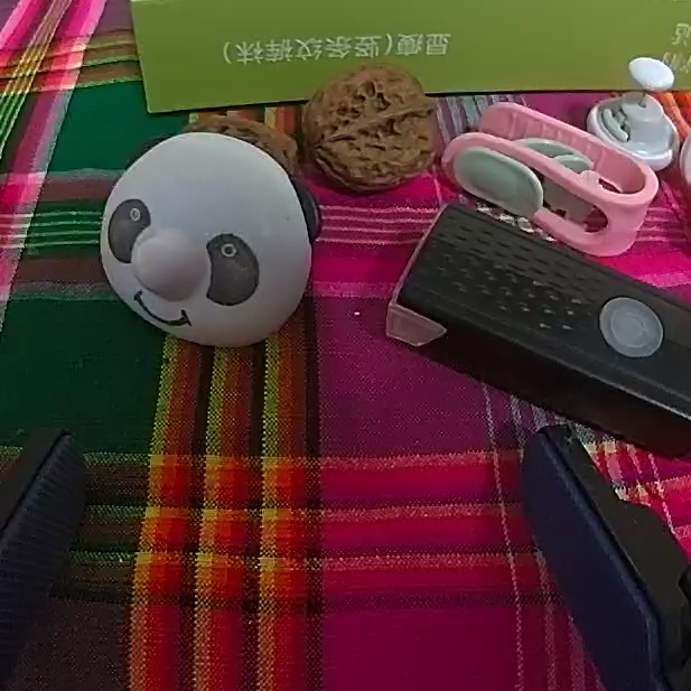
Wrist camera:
Q: If the photo were mistakenly rotated 180 degrees and then flipped top-to-bottom, which side of centre would the panda toy be on, left or right?
1: right
2: left
A: 1
Q: Before grasping, the arm should get the green box located at (463, 46) into the image centre. Should the camera yaw right or left?
1: left
2: right
A: 2
